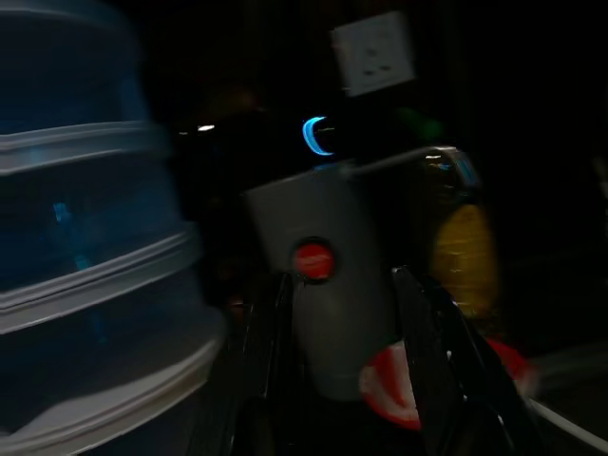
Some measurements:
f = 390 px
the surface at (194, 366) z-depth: 0.34 m
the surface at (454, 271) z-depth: 0.44 m
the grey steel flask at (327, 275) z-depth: 0.41 m
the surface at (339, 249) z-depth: 0.40 m
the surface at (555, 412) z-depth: 0.38 m
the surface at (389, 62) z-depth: 0.49 m
